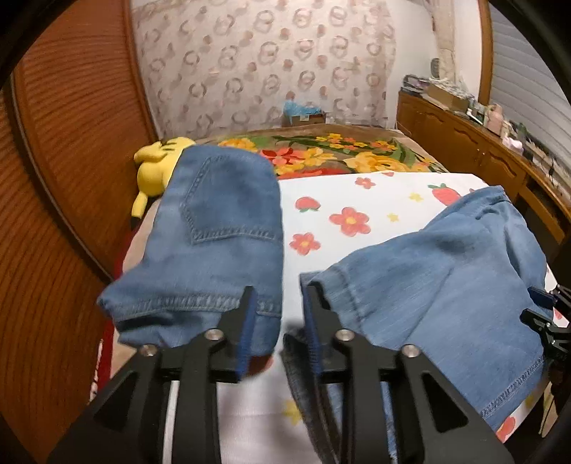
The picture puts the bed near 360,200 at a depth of two hundred ninety-four millimetres.
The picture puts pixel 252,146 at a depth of one thousand twenty-six millimetres.
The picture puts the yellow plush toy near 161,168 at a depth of six hundred seventy-two millimetres.
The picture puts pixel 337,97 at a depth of one thousand five hundred forty-nine millimetres.
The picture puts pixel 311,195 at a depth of three hundred eight millimetres.
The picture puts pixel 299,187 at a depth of three hundred twenty-two millimetres.
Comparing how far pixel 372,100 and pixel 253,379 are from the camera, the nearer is pixel 253,379.
